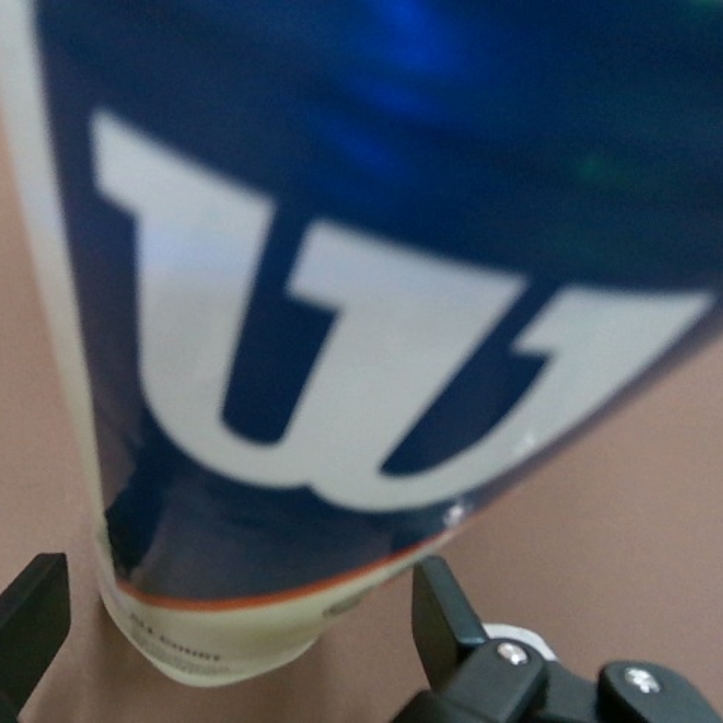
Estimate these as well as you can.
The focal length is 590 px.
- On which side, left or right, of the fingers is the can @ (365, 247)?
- right
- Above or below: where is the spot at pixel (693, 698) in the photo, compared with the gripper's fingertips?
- below
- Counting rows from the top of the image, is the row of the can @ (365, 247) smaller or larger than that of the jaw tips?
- smaller
